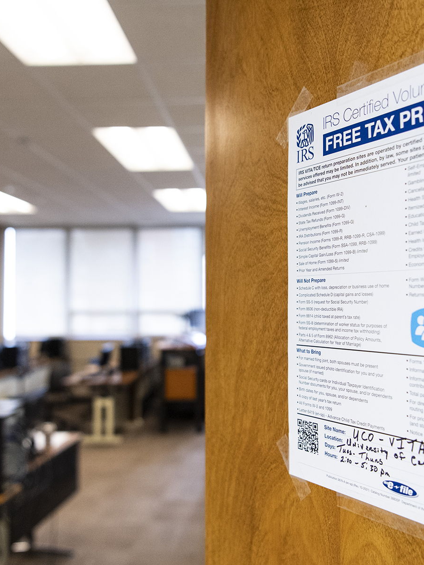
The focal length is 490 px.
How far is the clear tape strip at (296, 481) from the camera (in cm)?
81.4
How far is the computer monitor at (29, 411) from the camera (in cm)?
338.1
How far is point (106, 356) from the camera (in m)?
7.53
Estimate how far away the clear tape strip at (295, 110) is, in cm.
83.7
